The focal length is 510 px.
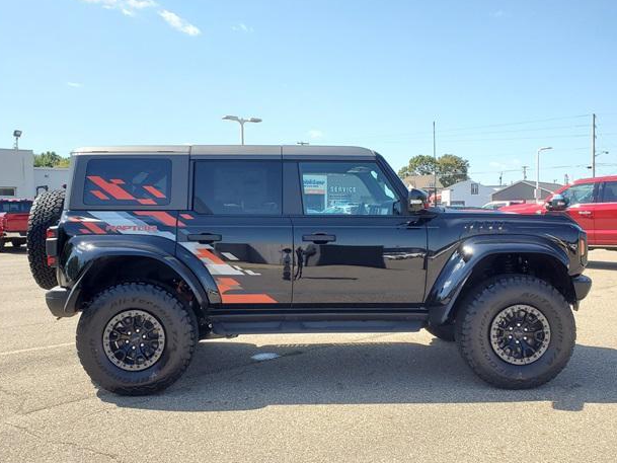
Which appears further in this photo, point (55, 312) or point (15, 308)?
point (15, 308)

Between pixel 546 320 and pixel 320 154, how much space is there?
2.36m

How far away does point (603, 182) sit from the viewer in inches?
439

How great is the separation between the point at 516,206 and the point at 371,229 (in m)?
10.0

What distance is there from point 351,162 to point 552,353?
7.59 feet

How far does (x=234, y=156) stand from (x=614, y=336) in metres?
4.70

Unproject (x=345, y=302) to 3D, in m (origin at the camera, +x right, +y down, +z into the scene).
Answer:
(0.32, 0.60, 4.29)

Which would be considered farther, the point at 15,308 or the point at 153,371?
the point at 15,308

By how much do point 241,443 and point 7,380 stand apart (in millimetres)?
2502

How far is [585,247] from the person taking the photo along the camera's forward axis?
14.6ft

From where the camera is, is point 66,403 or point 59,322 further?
point 59,322

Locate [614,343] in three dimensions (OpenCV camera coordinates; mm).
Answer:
(3307, 1216, 5433)

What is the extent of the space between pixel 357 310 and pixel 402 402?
2.71 ft

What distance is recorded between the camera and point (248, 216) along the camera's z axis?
4.28 m

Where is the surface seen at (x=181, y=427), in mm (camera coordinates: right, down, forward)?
(-882, 1363, 3514)

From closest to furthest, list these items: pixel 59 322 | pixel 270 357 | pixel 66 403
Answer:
1. pixel 66 403
2. pixel 270 357
3. pixel 59 322

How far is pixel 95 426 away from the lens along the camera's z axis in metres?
3.53

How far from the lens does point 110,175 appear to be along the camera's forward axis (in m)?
4.27

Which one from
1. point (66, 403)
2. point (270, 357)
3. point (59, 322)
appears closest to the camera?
point (66, 403)

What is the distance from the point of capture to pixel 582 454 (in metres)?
3.07

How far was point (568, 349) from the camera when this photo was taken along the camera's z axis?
13.6ft

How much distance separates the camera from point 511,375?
411cm

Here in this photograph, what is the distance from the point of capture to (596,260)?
42.6 ft
